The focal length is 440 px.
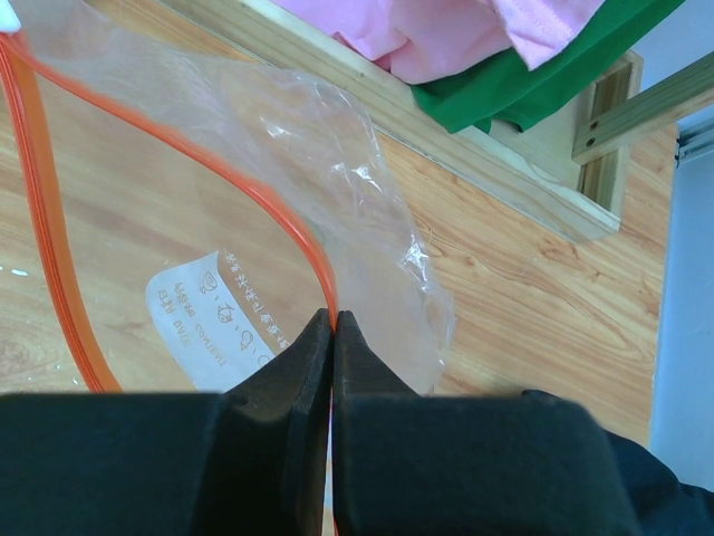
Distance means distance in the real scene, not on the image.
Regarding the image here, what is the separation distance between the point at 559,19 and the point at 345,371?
175mm

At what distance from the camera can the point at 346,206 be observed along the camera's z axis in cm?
35.4

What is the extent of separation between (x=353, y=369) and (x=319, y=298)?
0.258 meters

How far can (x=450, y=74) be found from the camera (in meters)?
0.298

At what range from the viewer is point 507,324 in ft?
1.362

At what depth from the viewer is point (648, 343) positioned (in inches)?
19.07

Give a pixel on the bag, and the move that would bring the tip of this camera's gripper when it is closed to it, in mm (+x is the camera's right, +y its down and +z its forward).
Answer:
(336, 146), offset (-8, -118, 212)

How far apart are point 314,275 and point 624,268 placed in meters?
0.371

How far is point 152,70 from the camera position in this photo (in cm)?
33.0

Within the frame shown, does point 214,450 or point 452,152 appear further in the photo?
point 452,152

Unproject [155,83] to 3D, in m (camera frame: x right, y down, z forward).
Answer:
(-0.151, -0.139, 0.328)

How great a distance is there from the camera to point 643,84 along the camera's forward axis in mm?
554

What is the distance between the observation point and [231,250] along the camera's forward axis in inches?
13.04

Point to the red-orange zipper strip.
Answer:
[51, 213]

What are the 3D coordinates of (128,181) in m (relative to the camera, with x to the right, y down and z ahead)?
(-0.164, -0.061, 0.314)

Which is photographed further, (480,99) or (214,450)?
(480,99)

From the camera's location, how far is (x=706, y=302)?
1.719ft

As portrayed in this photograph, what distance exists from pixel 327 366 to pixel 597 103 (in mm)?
556

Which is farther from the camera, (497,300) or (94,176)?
(497,300)
